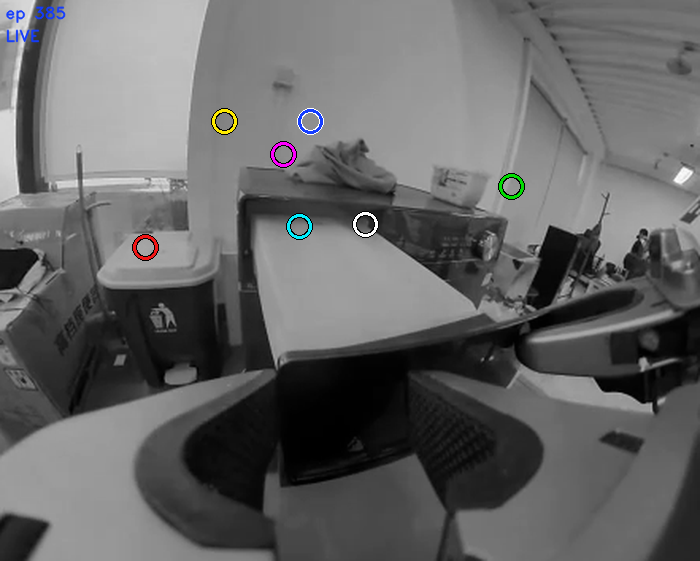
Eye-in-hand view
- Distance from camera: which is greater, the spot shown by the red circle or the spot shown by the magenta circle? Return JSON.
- {"value": "spot shown by the magenta circle"}
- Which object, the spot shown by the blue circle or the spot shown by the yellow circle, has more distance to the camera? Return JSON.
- {"value": "spot shown by the blue circle"}
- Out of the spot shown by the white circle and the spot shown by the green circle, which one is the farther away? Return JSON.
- {"value": "spot shown by the green circle"}
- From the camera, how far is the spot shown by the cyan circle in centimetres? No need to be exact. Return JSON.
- {"value_cm": 29}
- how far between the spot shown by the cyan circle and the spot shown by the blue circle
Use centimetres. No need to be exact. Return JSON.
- {"value_cm": 91}
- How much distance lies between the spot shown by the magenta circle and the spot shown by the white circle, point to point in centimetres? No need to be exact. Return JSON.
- {"value_cm": 82}
